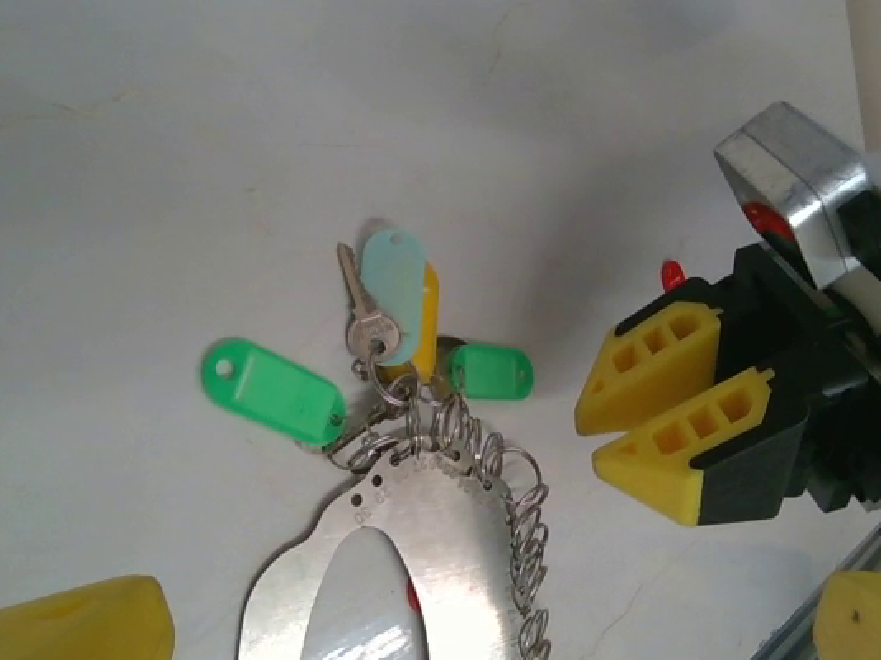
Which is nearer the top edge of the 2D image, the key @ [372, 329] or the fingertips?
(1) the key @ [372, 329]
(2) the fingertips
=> (1)
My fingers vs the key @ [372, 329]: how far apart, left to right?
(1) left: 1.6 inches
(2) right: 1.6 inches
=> (1)
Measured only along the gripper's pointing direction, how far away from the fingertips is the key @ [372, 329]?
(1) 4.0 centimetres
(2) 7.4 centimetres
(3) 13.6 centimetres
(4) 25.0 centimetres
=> (3)
